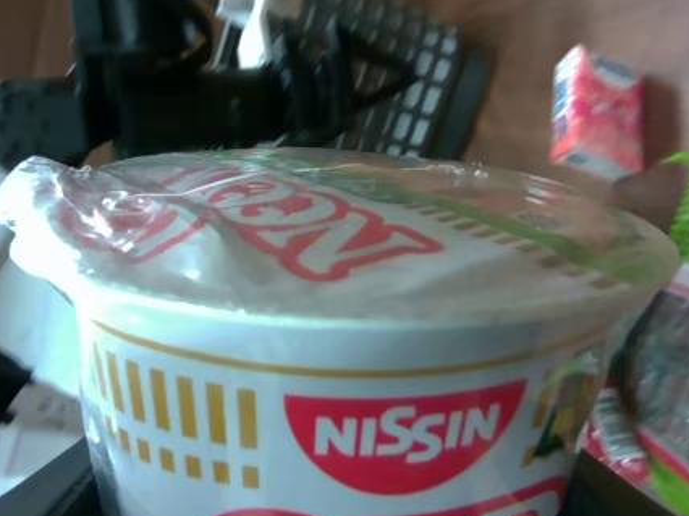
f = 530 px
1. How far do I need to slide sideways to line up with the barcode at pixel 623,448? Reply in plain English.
The horizontal offset in the image from the tool tip to the barcode at pixel 623,448 is 13.7 centimeters right.
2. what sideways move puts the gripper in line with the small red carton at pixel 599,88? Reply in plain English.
Seen from the wrist camera, the small red carton is offset from the fingertips by 16.4 centimeters right.
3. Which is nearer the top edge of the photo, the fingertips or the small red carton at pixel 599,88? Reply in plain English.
The small red carton at pixel 599,88 is closer to the top edge than the fingertips.
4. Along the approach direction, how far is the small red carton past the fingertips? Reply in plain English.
For the fingertips to be even with the small red carton, the arm must advance 25.9 centimeters.
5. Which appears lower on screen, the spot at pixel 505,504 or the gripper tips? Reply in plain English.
In the image, the spot at pixel 505,504 appears lower than the gripper tips.
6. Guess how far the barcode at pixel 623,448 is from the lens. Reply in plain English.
The range from the camera to the barcode at pixel 623,448 is 24.5 centimeters.
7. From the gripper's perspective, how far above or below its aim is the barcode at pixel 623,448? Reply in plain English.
In the end effector's frame, the barcode at pixel 623,448's up/down displacement from the approach line is 12.2 centimeters down.
